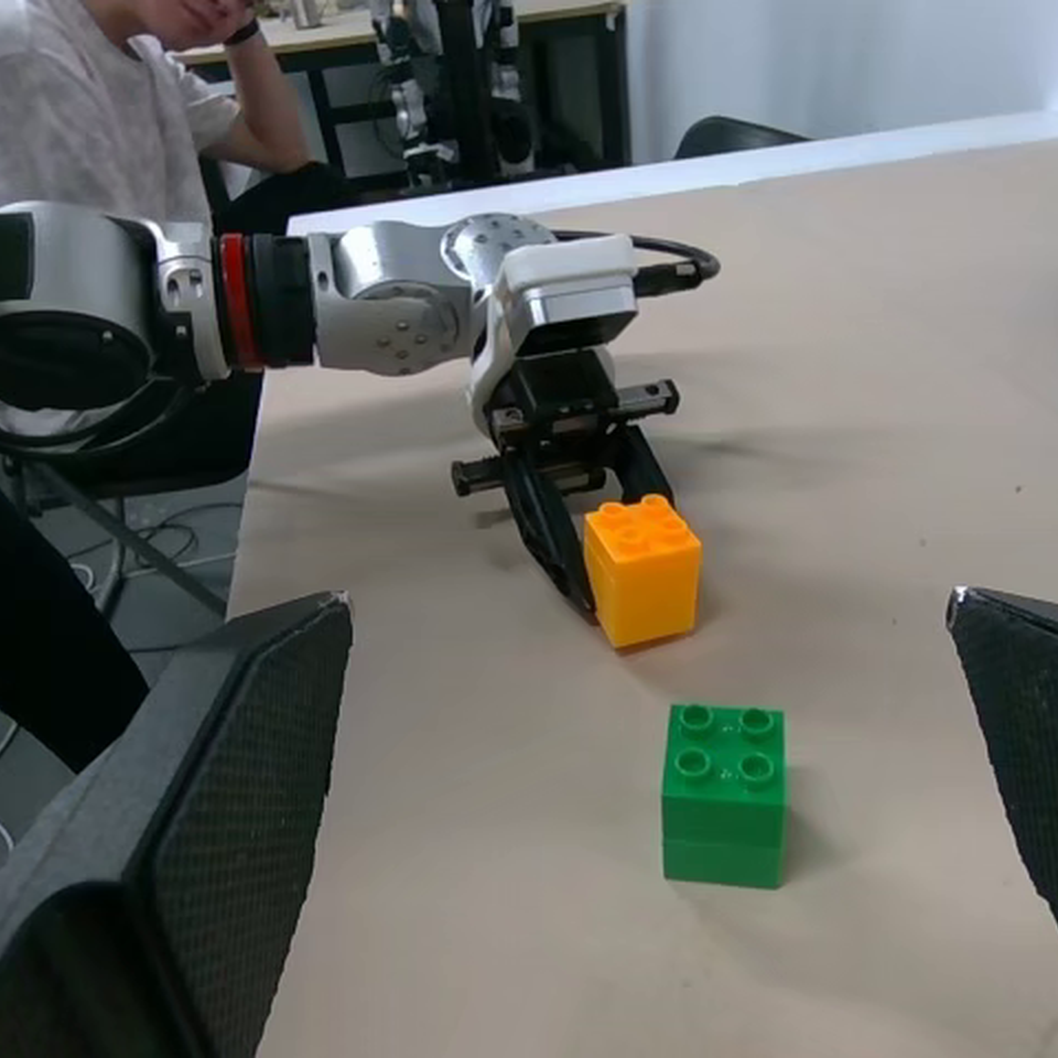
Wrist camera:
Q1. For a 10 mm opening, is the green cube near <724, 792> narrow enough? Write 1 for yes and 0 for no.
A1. 0

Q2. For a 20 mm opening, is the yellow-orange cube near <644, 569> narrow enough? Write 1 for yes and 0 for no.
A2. 0

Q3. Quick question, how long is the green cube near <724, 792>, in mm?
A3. Approximately 46 mm.

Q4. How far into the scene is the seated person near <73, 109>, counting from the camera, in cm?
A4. Looks like 86.1 cm.

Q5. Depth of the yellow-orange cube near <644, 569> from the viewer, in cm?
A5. About 28.6 cm.

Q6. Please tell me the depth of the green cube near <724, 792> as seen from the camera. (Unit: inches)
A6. Looks like 8.5 in.

